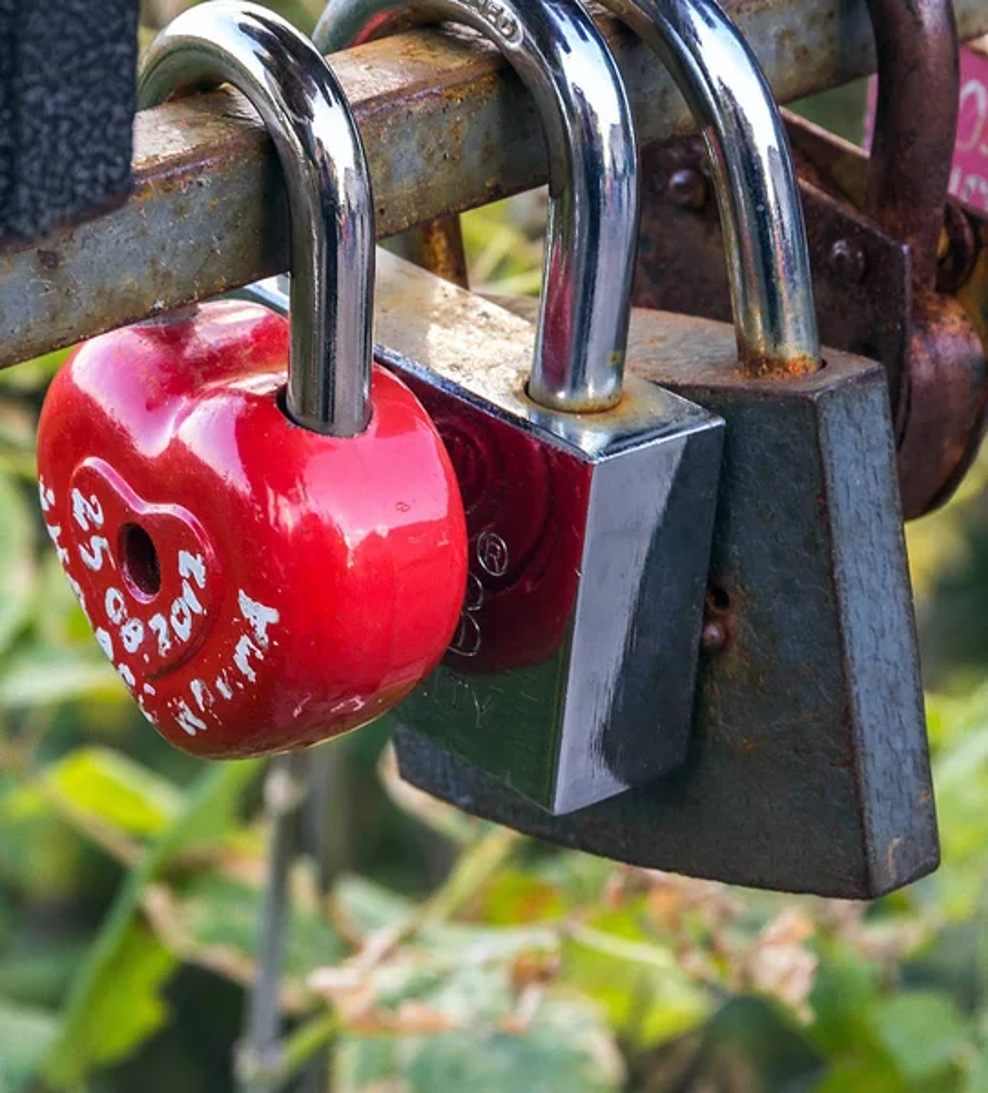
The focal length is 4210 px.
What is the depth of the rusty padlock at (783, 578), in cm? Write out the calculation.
Edges: (666, 312), (666, 872)
True span ≈ 6.5 cm
Apparent span = 872 − 312 = 560 px
Depth = focal length × true span / apparent span = 4210 × 6.5 / 560 = 48.9 cm
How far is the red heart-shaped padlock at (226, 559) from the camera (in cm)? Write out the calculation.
Edges: (249, 301), (249, 757)
True span ≈ 4.9 cm
Apparent span = 757 − 301 = 456 px
Depth = focal length × true span / apparent span = 4210 × 4.9 / 456 = 45.2 cm
